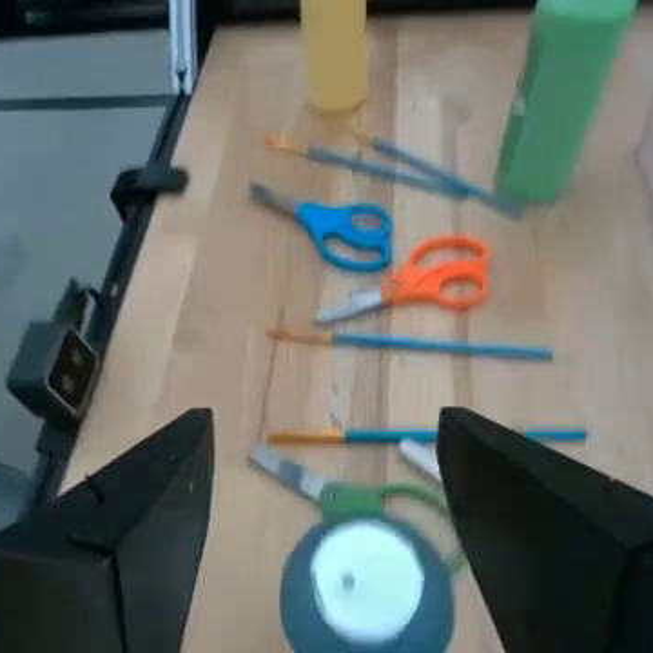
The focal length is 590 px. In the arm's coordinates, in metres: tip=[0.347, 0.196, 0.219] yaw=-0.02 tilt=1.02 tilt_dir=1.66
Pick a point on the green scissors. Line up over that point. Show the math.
Green scissors: at (347, 499)
Spot straight below the gripper: (347, 525)
Gap right in the picture: about -0.007 m
Gap up in the picture: about 0.062 m
Picture right, in the arm's axes = (cos(yaw), sin(yaw)) = (cos(-0.02), sin(-0.02)) = (1.000, -0.020)
Picture up, in the arm's axes = (-sin(yaw), cos(yaw)) = (0.020, 1.000)
Move = gap right * picture right + gap up * picture up = -0.007 * (1.000, -0.020) + 0.062 * (0.020, 1.000) = (-0.006, 0.062) m
New position = tip + move = (0.347, 0.196) + (-0.006, 0.062) = (0.341, 0.258) m
Distance to move = sqrt((-0.006)^2 + 0.062^2) = 0.062 m
Lined up before moving (within 0.02 m)? 0.062 >= 0.02, so no
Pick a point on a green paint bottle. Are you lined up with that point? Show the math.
Green paint bottle: at (577, 26)
Spot straight below the gripper: (347, 525)
Gap right in the picture: about 0.141 m
Gap up in the picture: about 0.261 m
Picture right, in the arm's axes = (cos(yaw), sin(yaw)) = (cos(-0.02), sin(-0.02)) = (1.000, -0.020)
Picture up, in the arm's axes = (-sin(yaw), cos(yaw)) = (0.020, 1.000)
Move = gap right * picture right + gap up * picture up = 0.141 * (1.000, -0.020) + 0.261 * (0.020, 1.000) = (0.146, 0.258) m
New position = tip + move = (0.347, 0.196) + (0.146, 0.258) = (0.493, 0.454) m
Distance to move = sqrt(0.146^2 + 0.258^2) = 0.296 m
Lined up (within 0.02 m)? 0.296 >= 0.02, so no
